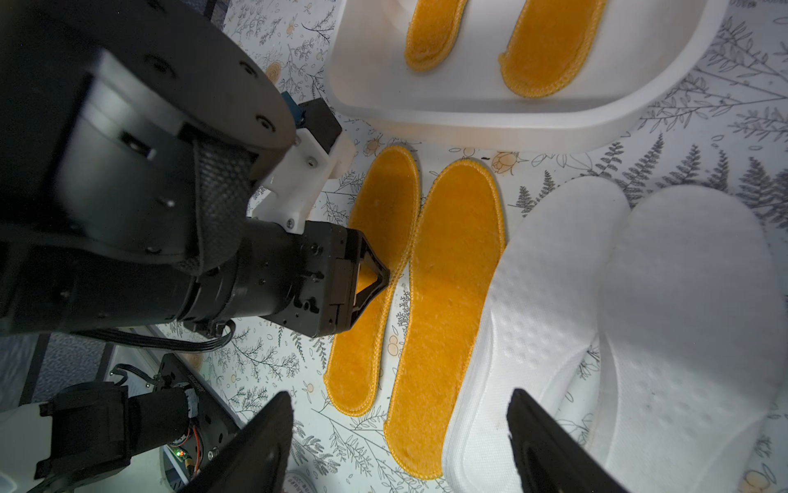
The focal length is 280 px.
Q: How far is the inner orange insole at pixel (548, 48) from the end effector fingertips?
A: About 254mm from the inner orange insole at pixel (548, 48).
Q: gripper to the white insole at pixel (537, 327): go left or go right?
A: The answer is right.
Q: fingertips to the fuzzy orange foot-shaped insole at pixel (461, 242) under 90mm? Reply YES or NO.
A: NO.
Q: Tell me the along-axis distance from the gripper's tips to the white insole at pixel (537, 327).
A: Looks like 85mm.
